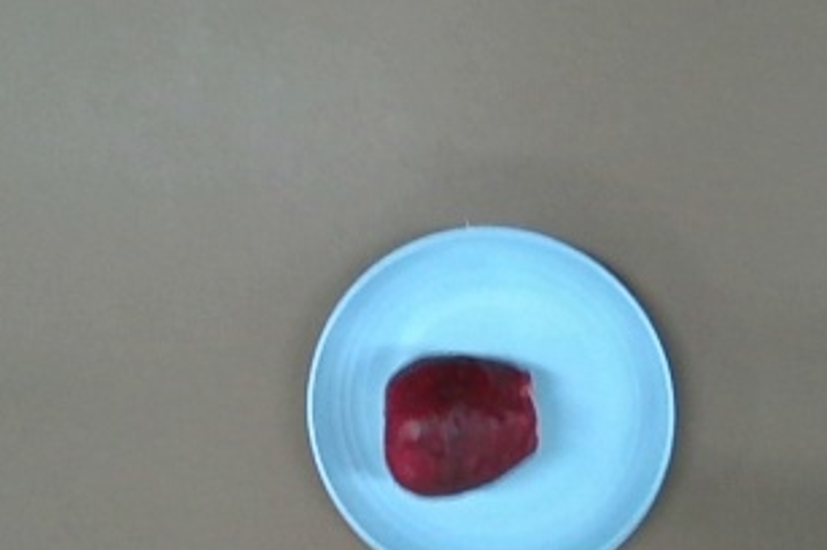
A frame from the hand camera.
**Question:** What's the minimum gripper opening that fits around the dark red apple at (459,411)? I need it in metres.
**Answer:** The dark red apple at (459,411) has a width of 0.076 metres.

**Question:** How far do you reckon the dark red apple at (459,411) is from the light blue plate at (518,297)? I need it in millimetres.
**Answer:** Measured point to point, the dark red apple at (459,411) and the light blue plate at (518,297) are 87 millimetres apart.

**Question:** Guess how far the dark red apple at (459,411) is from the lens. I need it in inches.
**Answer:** The z-distance from the camera to the dark red apple at (459,411) is 20.3 inches.

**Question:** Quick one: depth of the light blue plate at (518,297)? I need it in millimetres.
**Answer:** In this image, the depth of the light blue plate at (518,297) is roughly 573 millimetres.

